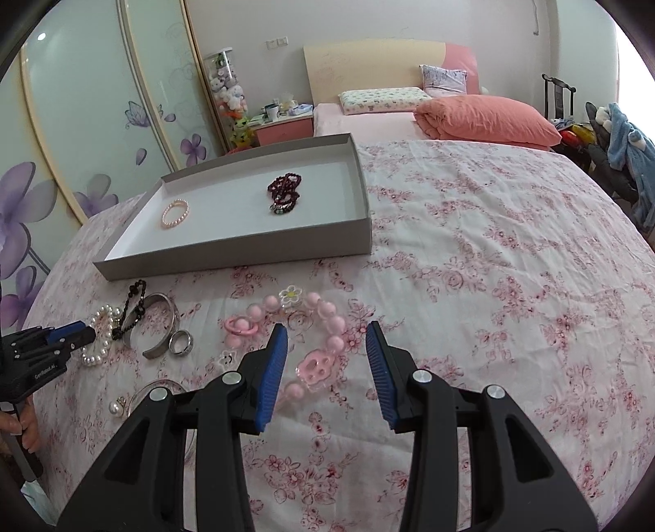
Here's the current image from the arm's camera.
1. Which has the larger depth value, the tray @ (229,254) or the bed @ (409,119)?
The bed
2. What's the range from the camera to the spot at (378,422)?
0.114 m
3. What's the depth of the flowered cloth @ (491,266) in this frame?
0.169 m
4. The spot at (295,328) vs the spot at (511,411): is the first one farther from the camera? (Y/N)
Y
5. Looking at this photo, would you say the spot at (482,292) is nearer to the camera than the spot at (425,233)? (Y/N)
Y
